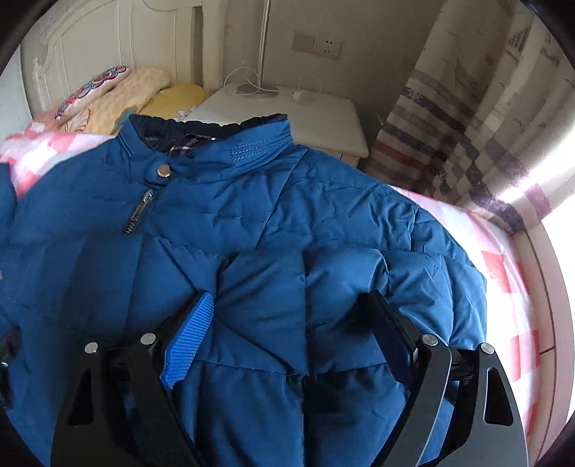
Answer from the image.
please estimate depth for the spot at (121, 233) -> 12.4 cm.
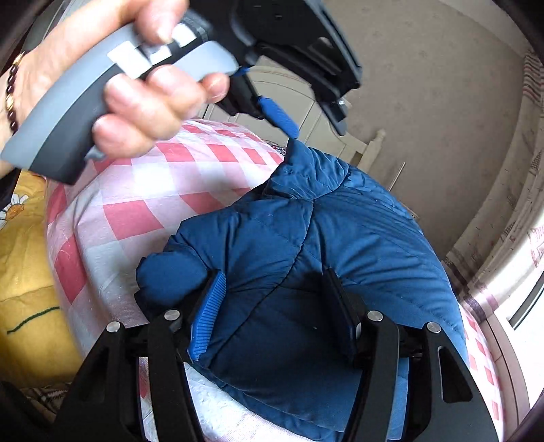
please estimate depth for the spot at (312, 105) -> 120.8 cm.
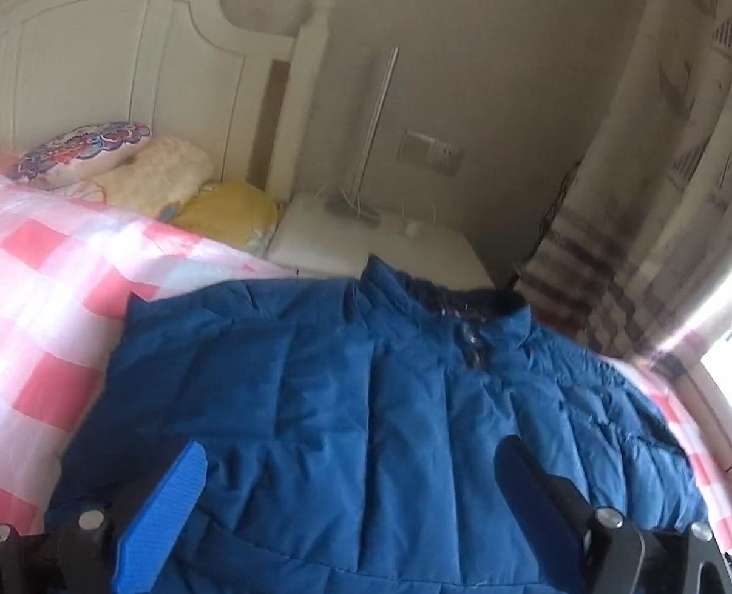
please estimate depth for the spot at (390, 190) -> 104.9 cm.
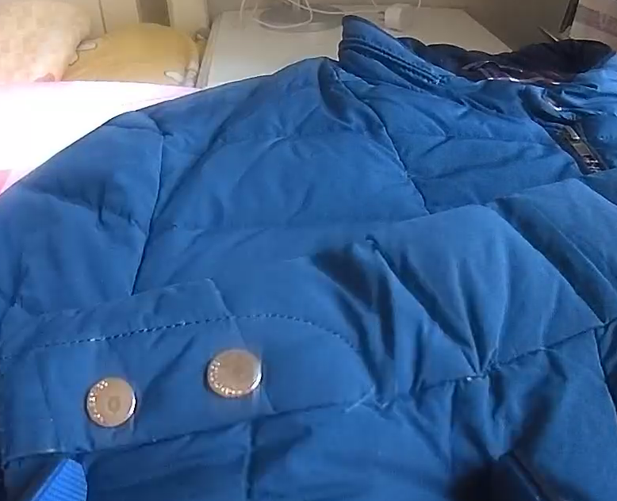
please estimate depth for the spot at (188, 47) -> 76.7 cm.
